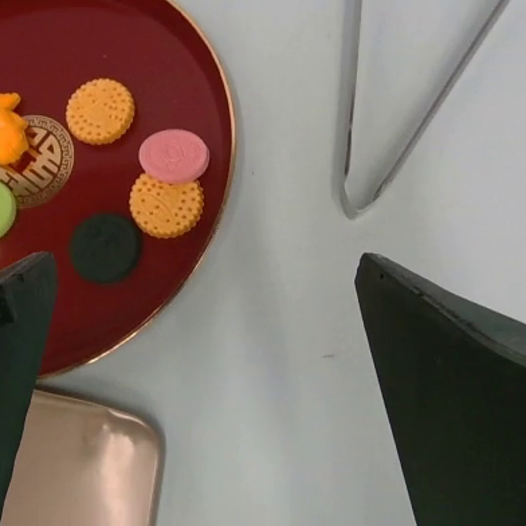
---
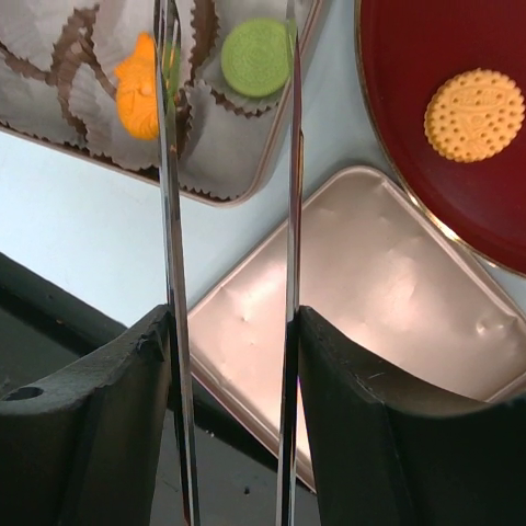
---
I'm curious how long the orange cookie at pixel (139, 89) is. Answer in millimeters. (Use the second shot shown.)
53mm.

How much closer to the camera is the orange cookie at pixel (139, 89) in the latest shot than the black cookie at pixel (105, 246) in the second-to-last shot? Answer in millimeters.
85mm.

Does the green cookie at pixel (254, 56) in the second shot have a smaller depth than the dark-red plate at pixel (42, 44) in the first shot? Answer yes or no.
Yes.

